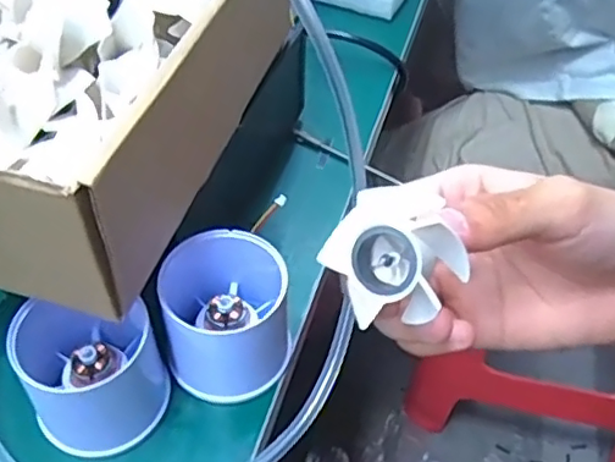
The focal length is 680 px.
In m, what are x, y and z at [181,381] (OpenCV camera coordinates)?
(-0.055, 0.065, 0.293)

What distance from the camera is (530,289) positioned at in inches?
10.01

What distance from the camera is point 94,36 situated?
10.04 inches

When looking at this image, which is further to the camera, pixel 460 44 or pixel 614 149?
pixel 460 44

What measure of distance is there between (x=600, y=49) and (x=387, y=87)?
0.280 meters

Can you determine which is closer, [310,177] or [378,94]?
[310,177]

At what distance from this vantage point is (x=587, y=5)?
0.589 meters

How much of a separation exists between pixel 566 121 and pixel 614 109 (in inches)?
1.66

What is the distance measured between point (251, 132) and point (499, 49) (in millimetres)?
386

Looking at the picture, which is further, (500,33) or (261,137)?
(500,33)

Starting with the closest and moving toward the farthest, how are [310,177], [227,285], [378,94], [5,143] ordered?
[5,143]
[227,285]
[310,177]
[378,94]

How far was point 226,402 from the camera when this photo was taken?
0.290 meters

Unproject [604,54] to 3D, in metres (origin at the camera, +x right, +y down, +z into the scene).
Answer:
(0.265, -0.157, 0.620)

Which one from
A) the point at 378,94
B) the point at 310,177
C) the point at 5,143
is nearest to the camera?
the point at 5,143

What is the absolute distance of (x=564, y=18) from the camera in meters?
0.605

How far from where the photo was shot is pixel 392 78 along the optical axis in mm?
451

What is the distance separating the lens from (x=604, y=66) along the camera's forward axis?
0.622 metres

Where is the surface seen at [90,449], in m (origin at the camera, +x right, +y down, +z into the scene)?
(-0.087, 0.088, 0.272)

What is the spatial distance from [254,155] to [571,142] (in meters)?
0.377

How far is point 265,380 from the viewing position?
0.967ft

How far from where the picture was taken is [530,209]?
22.4 centimetres

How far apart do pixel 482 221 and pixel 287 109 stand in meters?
0.200

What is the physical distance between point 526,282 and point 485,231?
0.047 m
